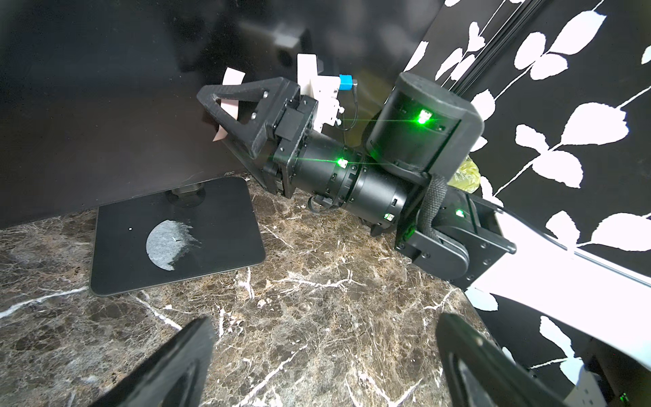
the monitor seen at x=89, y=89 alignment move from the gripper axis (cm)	left by 17.4, up by 8.0
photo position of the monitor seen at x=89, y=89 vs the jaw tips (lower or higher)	higher
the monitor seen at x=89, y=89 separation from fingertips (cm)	22.8
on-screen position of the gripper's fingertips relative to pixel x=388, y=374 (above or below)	above
